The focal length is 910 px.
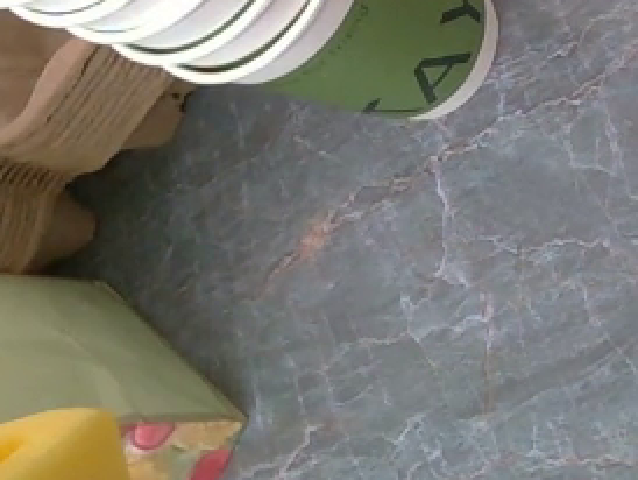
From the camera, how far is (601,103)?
0.30 metres

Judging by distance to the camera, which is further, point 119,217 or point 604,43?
point 119,217

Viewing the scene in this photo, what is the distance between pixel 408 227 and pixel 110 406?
120mm

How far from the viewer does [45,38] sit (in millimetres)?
421

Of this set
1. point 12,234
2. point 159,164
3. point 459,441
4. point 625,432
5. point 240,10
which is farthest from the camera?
point 159,164

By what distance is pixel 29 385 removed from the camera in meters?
0.33

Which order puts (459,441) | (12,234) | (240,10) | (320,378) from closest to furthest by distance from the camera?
(240,10) → (459,441) → (320,378) → (12,234)

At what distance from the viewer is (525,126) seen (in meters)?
0.32

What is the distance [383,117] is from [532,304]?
0.324ft

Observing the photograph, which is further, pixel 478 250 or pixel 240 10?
pixel 478 250

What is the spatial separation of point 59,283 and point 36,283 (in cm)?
1.2

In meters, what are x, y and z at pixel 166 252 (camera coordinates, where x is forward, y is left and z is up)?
(0.427, 0.066, -0.004)

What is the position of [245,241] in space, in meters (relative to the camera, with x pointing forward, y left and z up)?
(0.397, 0.029, 0.000)

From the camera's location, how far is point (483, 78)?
33.0 centimetres

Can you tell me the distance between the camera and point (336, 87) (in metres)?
0.28

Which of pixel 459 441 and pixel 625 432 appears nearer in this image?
pixel 625 432

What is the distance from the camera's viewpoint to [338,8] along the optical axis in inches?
9.84

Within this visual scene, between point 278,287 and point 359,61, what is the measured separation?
132mm

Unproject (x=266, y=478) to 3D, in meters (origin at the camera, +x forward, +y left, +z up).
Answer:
(0.374, 0.018, -0.090)

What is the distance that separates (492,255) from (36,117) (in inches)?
6.97

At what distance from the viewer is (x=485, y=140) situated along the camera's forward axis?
32.9cm

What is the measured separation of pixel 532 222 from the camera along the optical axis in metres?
0.31

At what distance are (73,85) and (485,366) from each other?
7.21 inches
